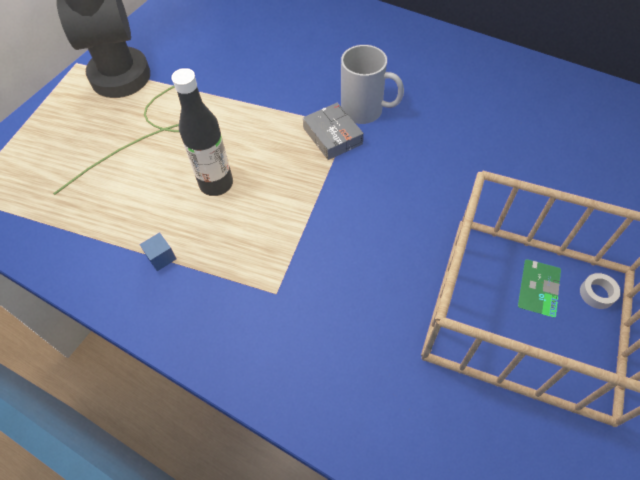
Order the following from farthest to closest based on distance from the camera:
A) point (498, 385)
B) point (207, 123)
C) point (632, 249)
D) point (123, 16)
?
point (123, 16) > point (632, 249) > point (207, 123) > point (498, 385)

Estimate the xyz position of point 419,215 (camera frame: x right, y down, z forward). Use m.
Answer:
(0.163, -0.040, 0.870)

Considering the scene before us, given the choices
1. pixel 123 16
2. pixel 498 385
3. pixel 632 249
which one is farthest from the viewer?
pixel 123 16

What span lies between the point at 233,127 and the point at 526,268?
0.565 metres

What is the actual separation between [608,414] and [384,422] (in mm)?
293

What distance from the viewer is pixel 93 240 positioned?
86.0 centimetres

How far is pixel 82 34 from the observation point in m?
0.917

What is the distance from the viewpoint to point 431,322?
758 millimetres

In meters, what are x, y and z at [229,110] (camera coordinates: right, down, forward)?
(-0.171, -0.245, 1.006)

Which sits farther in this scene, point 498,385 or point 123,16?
point 123,16

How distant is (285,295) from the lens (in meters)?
0.799

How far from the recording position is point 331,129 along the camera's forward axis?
93.3 centimetres

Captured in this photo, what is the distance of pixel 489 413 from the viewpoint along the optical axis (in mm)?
700

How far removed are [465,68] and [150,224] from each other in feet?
2.209

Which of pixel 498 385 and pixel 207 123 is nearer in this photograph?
pixel 498 385

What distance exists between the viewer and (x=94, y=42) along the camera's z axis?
3.078ft

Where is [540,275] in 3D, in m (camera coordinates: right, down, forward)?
(0.334, 0.054, 0.805)

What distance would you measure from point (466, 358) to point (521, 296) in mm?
167

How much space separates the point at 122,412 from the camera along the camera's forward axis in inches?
63.84

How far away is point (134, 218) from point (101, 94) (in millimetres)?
308

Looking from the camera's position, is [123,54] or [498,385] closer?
[498,385]

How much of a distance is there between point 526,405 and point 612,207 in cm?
28.7

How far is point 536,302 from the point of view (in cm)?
78.2
